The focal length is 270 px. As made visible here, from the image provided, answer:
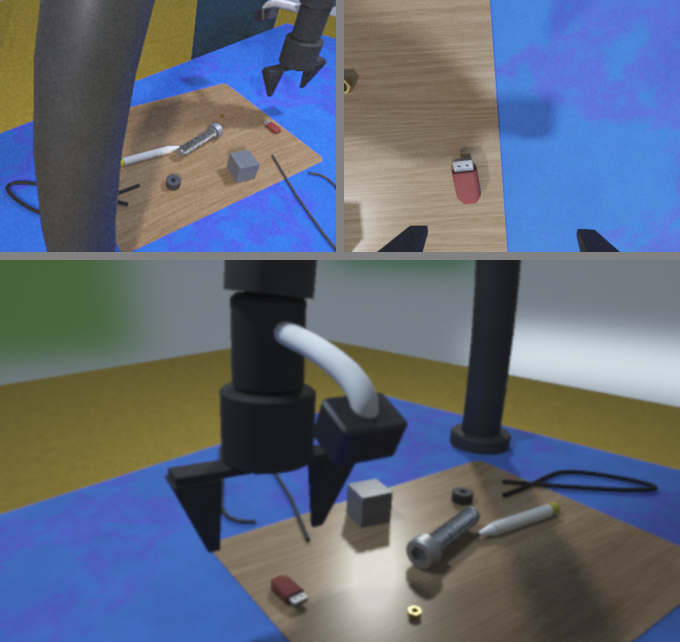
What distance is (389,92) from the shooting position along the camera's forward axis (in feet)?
0.61

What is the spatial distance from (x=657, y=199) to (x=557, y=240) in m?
0.09

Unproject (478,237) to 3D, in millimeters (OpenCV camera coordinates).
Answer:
(-30, 98, 239)

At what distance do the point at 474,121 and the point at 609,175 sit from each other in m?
0.12

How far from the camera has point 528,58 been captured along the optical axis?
0.18m

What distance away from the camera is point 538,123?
201mm

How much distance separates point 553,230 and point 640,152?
9.9cm

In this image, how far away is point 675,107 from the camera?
201 millimetres

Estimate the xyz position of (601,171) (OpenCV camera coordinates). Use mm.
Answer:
(71, 36, 220)

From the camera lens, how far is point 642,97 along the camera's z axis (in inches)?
7.75

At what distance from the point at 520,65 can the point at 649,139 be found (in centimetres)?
11.4

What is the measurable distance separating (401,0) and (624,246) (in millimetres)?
266

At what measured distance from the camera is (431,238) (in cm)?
23.7

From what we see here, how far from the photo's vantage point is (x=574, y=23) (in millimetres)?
175

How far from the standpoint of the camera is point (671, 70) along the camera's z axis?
190 mm

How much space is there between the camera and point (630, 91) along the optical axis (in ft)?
0.64

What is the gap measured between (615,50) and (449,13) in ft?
0.36

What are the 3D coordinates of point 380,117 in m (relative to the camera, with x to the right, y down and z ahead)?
(-0.093, -0.006, 0.192)
